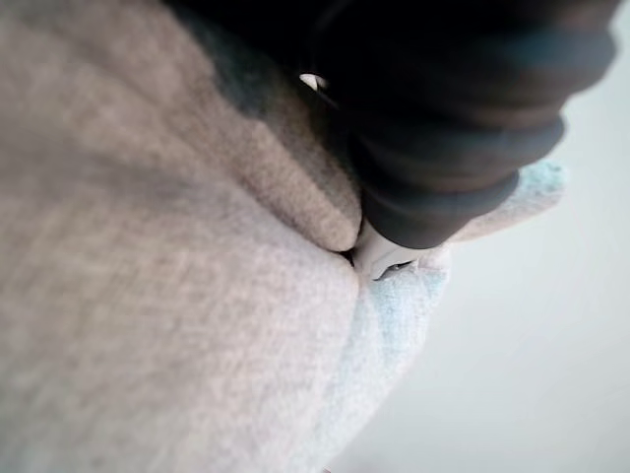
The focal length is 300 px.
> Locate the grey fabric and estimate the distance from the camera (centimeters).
(149,295), 4.9cm
